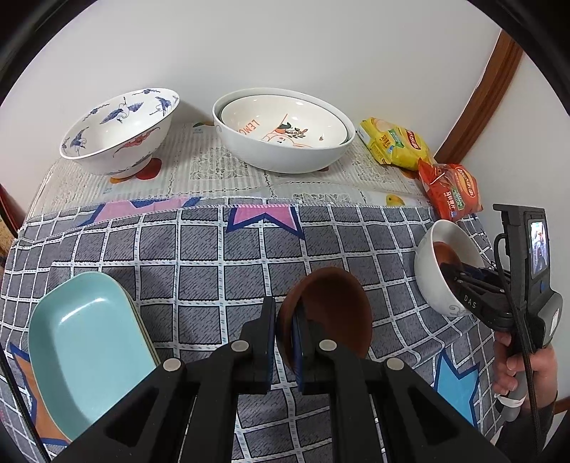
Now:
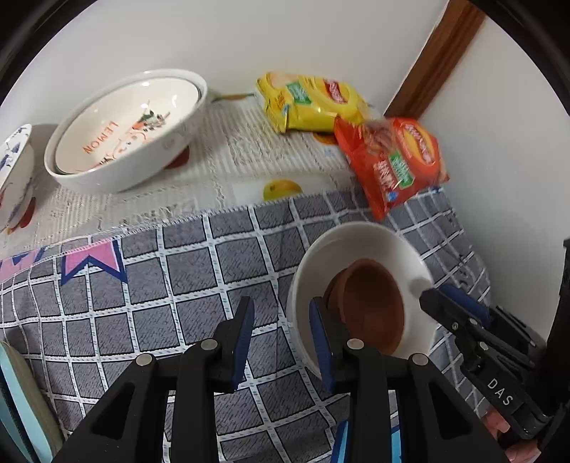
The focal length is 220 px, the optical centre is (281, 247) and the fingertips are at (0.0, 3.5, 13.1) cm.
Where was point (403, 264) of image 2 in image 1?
[470, 255]
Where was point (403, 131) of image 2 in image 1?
[457, 172]
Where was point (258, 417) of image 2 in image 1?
[399, 343]
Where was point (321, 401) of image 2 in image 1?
[431, 333]
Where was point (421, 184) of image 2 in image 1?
[467, 210]
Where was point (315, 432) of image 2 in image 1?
[435, 350]
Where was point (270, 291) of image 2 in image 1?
[398, 259]
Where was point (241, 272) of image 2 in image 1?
[383, 244]
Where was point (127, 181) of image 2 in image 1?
[295, 168]
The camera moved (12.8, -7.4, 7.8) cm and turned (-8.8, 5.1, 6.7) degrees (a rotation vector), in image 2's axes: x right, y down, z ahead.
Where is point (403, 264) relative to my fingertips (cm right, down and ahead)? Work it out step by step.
In image 1: (470, 255)
Lens distortion: too large to triangulate
Depth ≈ 15.8 cm
Right of the camera ≈ 9.8 cm
Down from the camera ≈ 1.3 cm
From the fingertips = (right, down, depth) − fingertips = (9.8, 1.3, 15.8) − (0.0, 3.5, 13.1) = (9.8, -2.2, 2.7) cm
Would the fingertips close on that exact spot? no
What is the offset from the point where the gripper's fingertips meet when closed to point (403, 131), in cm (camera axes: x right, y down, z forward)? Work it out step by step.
In image 1: (457, 172)
Lens distortion: too large to triangulate
Depth ≈ 21.7 cm
Right of the camera ≈ 15.3 cm
Down from the camera ≈ -14.6 cm
From the fingertips = (right, down, depth) − fingertips = (15.3, -14.6, 21.7) − (0.0, 3.5, 13.1) = (15.3, -18.1, 8.6) cm
Would the fingertips close on that exact spot? no
